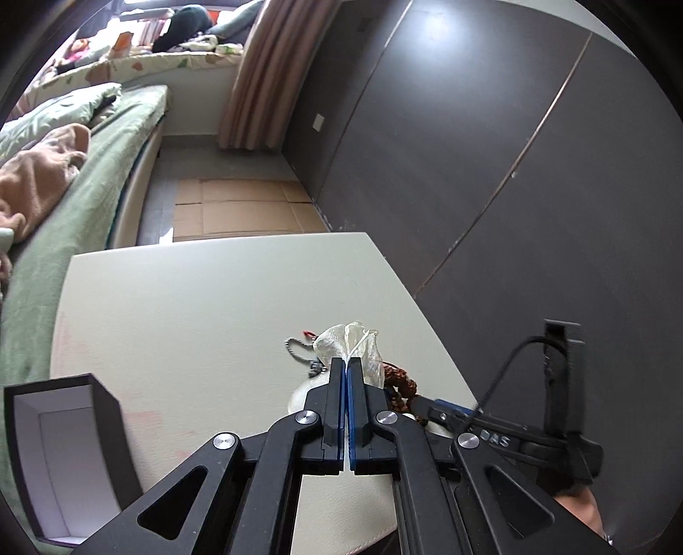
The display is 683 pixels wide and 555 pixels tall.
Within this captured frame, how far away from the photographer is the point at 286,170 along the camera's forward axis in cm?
142.4

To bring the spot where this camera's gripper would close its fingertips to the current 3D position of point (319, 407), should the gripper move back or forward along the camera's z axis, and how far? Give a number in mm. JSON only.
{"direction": "back", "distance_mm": 41}

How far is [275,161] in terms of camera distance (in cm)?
146.1

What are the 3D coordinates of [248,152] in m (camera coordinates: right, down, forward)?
(-0.613, -0.933, 1.435)

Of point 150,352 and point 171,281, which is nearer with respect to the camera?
point 150,352

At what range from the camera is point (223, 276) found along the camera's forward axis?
265 millimetres

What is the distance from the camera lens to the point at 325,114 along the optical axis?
3.573 feet

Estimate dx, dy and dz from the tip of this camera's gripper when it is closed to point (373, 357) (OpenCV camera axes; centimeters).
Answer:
(1.6, -0.3, 0.4)

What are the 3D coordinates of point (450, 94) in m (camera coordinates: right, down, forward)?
(0.310, -0.586, 0.545)

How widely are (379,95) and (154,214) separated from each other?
39.77 inches

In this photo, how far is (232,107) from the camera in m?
1.073

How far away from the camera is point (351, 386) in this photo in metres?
0.100

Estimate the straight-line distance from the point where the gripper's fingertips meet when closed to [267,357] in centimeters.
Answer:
12.2

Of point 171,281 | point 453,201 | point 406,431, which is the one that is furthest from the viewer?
point 453,201

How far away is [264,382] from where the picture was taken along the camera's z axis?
0.695ft

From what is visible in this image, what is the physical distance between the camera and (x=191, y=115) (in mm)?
1104

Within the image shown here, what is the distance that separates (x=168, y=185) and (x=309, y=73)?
104.7 centimetres

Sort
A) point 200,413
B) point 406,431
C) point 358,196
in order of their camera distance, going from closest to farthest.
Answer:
point 406,431, point 200,413, point 358,196

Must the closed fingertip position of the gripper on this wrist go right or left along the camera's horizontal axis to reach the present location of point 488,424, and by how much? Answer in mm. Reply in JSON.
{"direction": "right", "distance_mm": 96}

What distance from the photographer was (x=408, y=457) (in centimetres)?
6.1

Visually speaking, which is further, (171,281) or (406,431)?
(171,281)

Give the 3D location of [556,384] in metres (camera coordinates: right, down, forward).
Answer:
(0.146, 0.060, 0.128)

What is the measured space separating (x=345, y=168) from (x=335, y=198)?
0.146 m

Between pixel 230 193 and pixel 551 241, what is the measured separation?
4.111 ft

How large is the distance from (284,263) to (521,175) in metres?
0.555

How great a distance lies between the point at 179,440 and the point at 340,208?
41.50 inches

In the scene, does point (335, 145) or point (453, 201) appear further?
point (335, 145)
